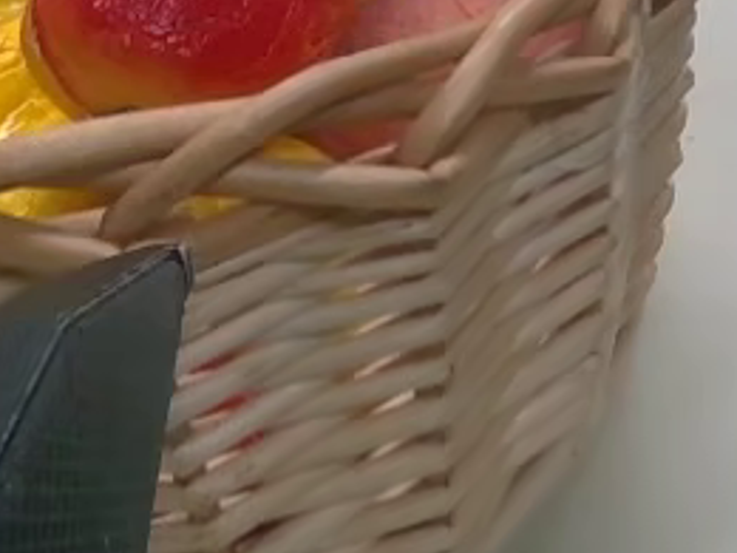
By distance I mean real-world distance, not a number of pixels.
How far is point <367, 216> from point <338, 202>?
Answer: ~0.6 centimeters
Say which is more distant from the camera: point <446, 12> or point <338, 202>.
Answer: Point <446, 12>
i need the depth for point <642, 545>
Answer: ~18.8 centimeters
what depth is point <585, 324> at
Answer: ~16.9 centimeters
Which is the closer of the two, point <367, 216> or point <718, 472>?
Answer: Point <367, 216>
